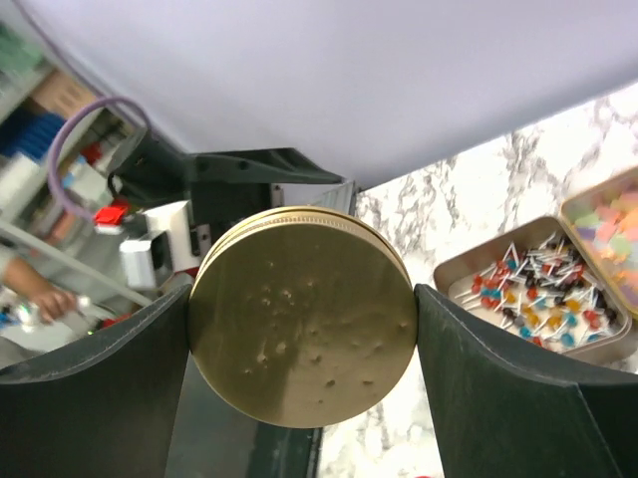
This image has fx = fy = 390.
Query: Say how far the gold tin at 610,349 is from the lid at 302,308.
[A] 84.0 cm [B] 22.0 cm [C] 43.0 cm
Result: [C]
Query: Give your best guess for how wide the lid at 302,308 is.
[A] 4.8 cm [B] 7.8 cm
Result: [B]
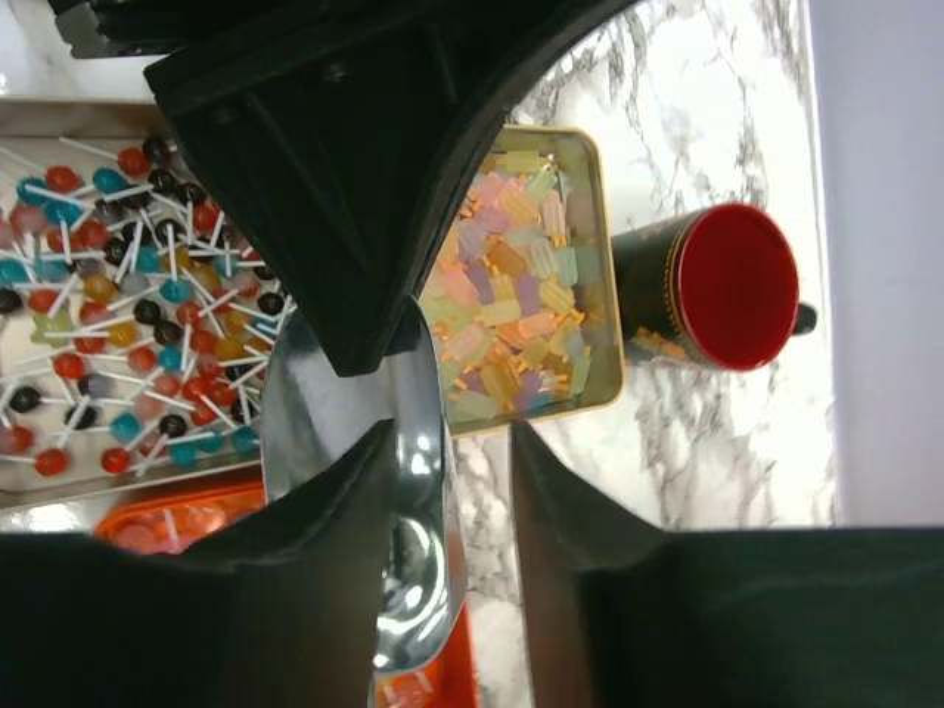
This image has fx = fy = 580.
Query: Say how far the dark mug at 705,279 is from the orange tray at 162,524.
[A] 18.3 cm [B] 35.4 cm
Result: [B]
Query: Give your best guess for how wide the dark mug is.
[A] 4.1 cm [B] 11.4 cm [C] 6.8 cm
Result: [B]
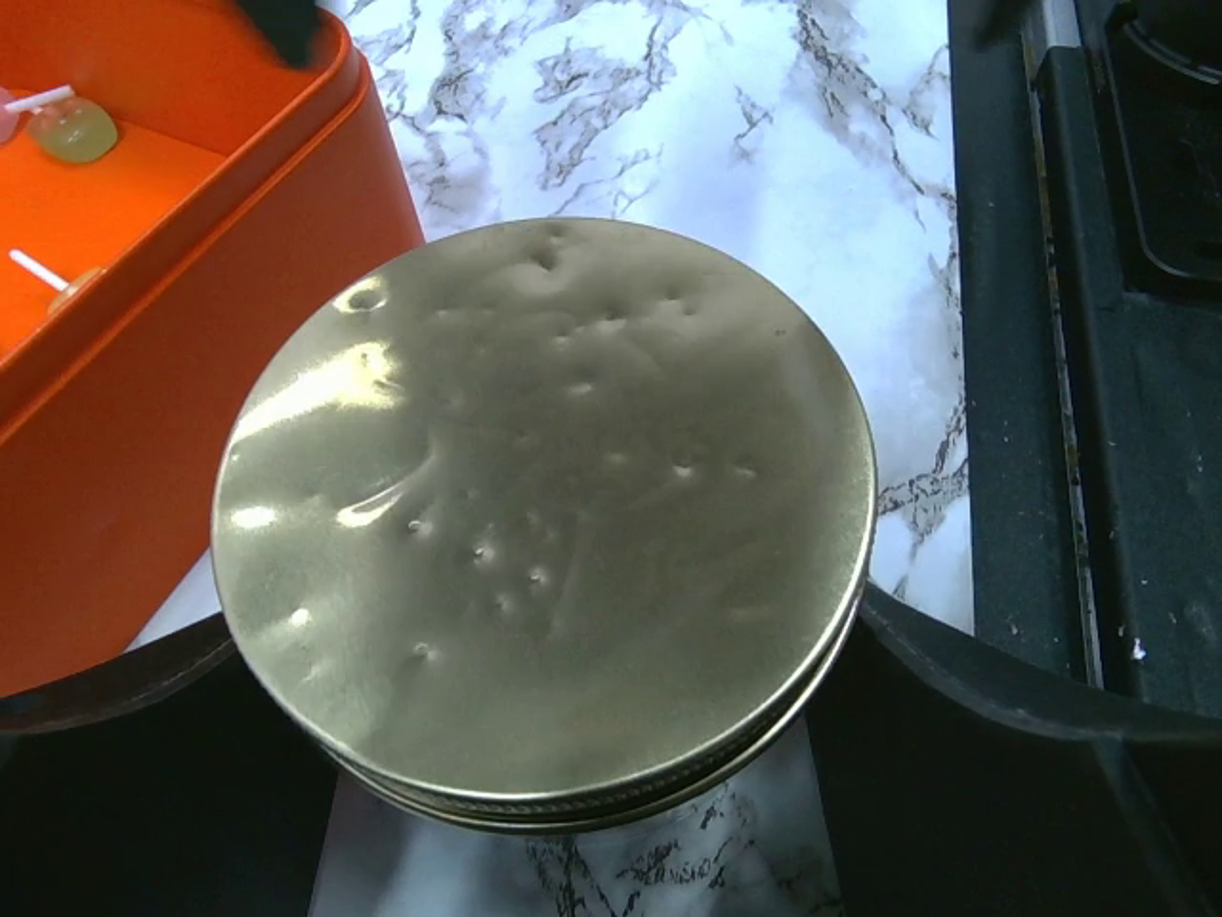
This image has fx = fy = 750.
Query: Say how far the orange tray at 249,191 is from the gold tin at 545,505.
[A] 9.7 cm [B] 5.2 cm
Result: [A]
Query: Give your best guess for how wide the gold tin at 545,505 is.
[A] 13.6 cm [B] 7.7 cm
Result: [B]
